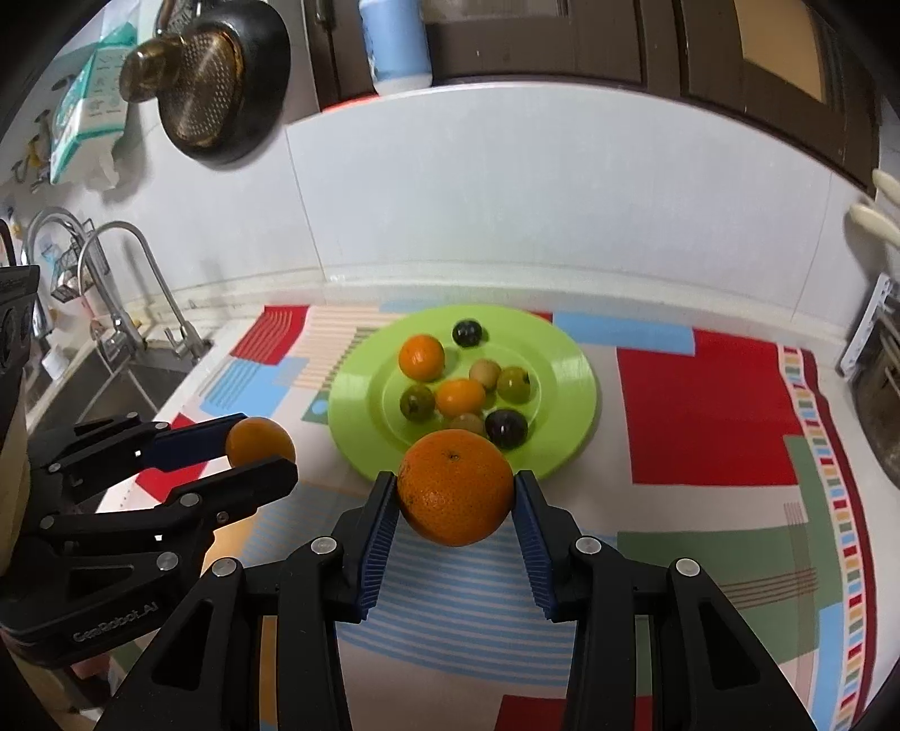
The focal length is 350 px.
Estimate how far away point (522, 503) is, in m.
0.098
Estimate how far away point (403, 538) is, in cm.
20.7
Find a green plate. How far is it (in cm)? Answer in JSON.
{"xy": [370, 430], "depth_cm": 26.1}
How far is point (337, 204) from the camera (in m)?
0.324
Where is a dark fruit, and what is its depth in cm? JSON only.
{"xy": [504, 425], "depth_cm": 23.0}
